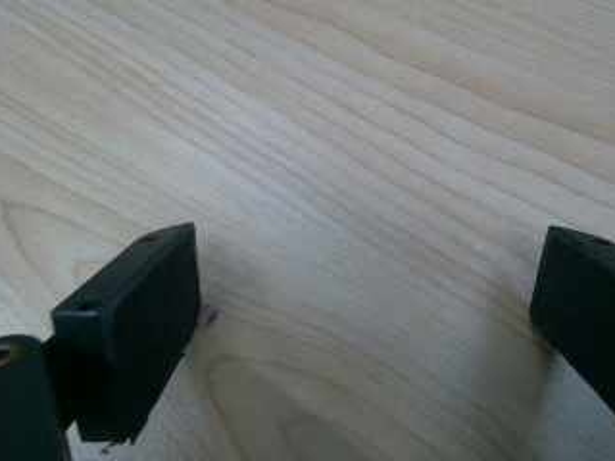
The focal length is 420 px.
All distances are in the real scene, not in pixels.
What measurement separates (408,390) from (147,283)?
0.061m

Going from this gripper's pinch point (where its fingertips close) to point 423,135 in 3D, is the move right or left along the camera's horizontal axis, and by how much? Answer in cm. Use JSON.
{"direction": "right", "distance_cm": 2.2}

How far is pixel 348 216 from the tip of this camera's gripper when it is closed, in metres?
0.011

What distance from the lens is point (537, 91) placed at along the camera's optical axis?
13.3cm

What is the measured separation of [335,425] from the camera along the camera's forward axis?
0.091 meters

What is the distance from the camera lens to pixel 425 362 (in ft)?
0.316

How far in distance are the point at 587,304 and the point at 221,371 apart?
3.03 inches

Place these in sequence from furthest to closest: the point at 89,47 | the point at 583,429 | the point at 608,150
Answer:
the point at 89,47, the point at 608,150, the point at 583,429

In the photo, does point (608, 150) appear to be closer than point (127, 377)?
No

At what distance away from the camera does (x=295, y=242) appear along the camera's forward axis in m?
0.112

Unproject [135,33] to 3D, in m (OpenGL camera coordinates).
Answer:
(-0.063, 0.072, -0.154)

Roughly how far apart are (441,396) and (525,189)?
6.3cm

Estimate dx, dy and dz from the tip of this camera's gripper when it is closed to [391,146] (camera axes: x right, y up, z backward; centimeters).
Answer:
(1.2, 3.2, -1.3)

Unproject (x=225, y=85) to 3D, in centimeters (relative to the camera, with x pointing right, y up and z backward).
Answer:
(-2.7, 4.8, -14.0)

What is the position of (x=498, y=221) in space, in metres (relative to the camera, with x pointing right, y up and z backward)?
(0.052, 0.002, -0.112)

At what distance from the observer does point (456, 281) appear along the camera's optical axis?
0.105 meters

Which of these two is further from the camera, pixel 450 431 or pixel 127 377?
pixel 450 431

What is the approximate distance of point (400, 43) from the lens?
0.146 meters

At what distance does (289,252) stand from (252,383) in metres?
0.034

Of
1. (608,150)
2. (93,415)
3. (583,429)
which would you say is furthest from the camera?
(608,150)

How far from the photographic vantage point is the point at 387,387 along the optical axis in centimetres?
9.4

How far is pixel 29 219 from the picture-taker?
0.119 meters

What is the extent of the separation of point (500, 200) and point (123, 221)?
105mm

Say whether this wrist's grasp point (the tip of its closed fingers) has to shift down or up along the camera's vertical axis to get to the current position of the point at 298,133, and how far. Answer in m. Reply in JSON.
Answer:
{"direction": "up", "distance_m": 0.036}

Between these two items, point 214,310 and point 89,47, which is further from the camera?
point 89,47

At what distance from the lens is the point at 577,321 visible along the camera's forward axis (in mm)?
75

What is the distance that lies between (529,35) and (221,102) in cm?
11.1
